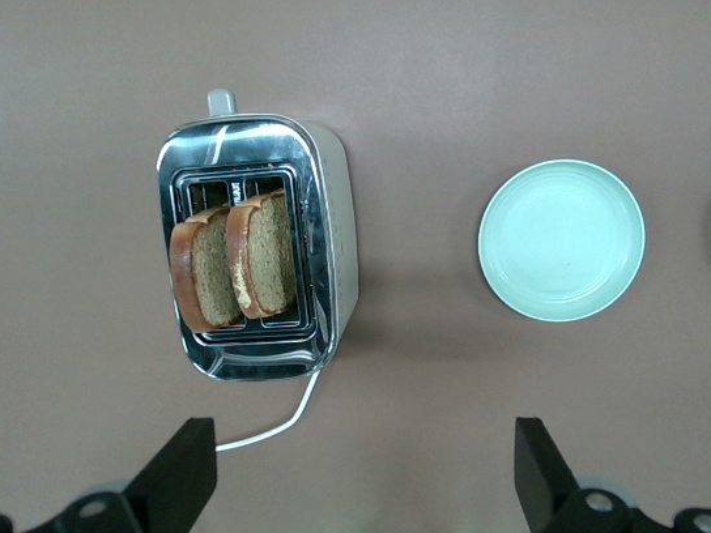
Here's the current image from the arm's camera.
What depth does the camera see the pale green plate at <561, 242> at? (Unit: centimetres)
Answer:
61.9 centimetres.
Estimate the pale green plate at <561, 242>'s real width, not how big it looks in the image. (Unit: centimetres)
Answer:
19.9 centimetres.
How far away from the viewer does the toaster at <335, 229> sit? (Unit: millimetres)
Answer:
494 millimetres.
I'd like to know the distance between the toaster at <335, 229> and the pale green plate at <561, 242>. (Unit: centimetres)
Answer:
29.0 centimetres.
